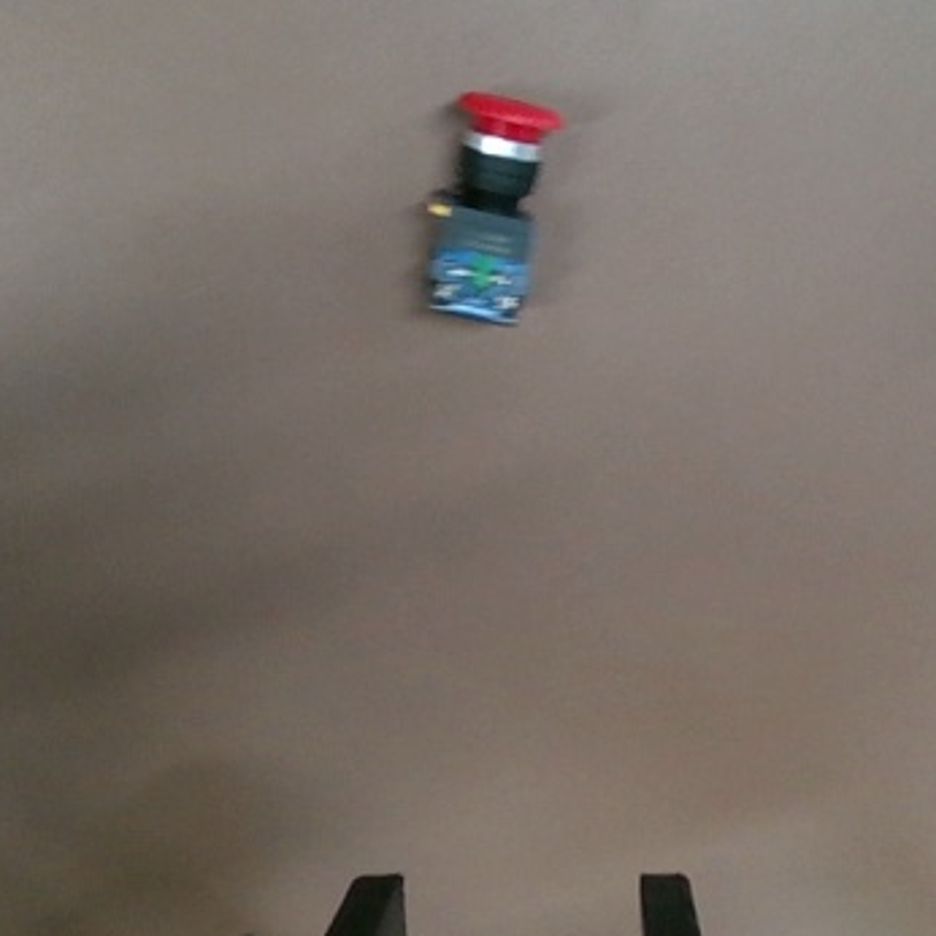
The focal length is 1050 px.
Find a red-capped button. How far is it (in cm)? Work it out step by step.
Location: (501, 117)
Edges: (464, 108), (559, 129)
Size in the image = √((559 − 464)² + (129 − 108)²) = 97 px
True size ≈ 3.4 cm
Depth = focal length × true size / size in the image = 1050 × 3.4 / 97 = 36.8 cm
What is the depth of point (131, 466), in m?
0.425
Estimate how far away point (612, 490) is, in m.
0.456
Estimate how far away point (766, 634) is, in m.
0.495
